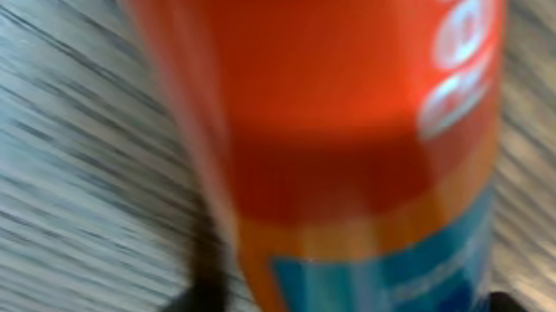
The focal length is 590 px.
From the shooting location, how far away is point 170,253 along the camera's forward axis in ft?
0.311

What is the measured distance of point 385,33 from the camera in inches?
2.31

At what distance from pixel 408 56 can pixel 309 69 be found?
0.035 feet

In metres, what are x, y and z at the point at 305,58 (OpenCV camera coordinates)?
(0.003, -0.010, 0.060)

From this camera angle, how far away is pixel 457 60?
0.063 metres

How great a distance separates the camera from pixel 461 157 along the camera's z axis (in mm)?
73

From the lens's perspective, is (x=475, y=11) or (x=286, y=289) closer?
(x=475, y=11)

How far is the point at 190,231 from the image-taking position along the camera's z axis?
9.1cm

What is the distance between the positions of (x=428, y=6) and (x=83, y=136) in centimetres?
4.6

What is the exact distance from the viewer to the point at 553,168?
0.083 metres

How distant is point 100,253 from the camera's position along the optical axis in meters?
0.094

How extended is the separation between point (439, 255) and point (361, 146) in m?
0.023

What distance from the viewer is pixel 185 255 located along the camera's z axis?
95mm

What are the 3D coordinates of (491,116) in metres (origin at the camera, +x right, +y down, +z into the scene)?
(0.028, -0.005, 0.073)

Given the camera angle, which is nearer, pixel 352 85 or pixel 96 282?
pixel 352 85

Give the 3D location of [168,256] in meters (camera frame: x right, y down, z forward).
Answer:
(-0.017, 0.015, 0.095)

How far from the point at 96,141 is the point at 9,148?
11 mm

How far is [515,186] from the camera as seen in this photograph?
85 millimetres
